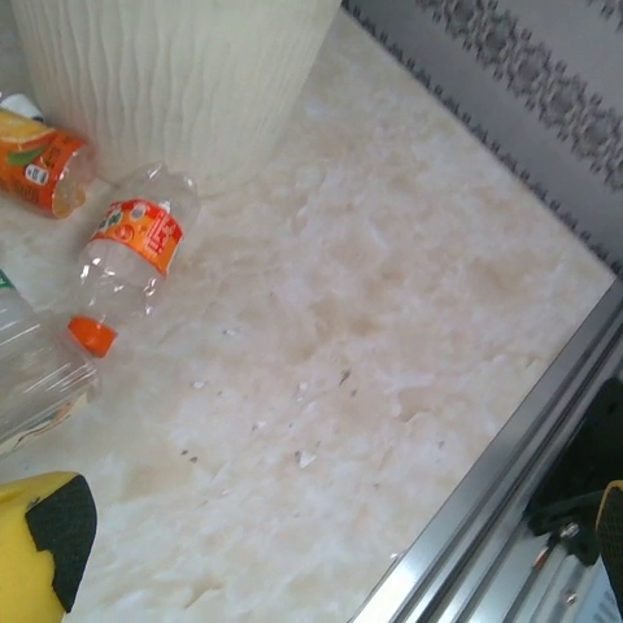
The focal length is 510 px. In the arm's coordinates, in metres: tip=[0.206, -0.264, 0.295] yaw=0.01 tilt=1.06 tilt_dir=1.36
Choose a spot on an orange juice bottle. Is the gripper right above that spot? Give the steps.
Orange juice bottle: pixel (36, 162)
Going straight down, the gripper lands at: (177, 592)
Error right in the image: about -0.149 m
Error up in the image: about 0.260 m
Image right, in the arm's axes = (cos(yaw), sin(yaw)) = (cos(0.01), sin(0.01)) = (1.000, 0.010)
Image up, in the arm's axes = (-sin(yaw), cos(yaw)) = (-0.010, 1.000)
Move = error right * image right + error up * image up = -0.149 * (1.000, 0.010) + 0.260 * (-0.010, 1.000) = (-0.152, 0.259) m
New position = tip + move = (0.206, -0.264) + (-0.152, 0.259) = (0.054, -0.005) m
Distance to move = sqrt((-0.152)^2 + 0.259^2) = 0.300 m
Lined up (within 0.02 m)? 0.300 >= 0.02, so no
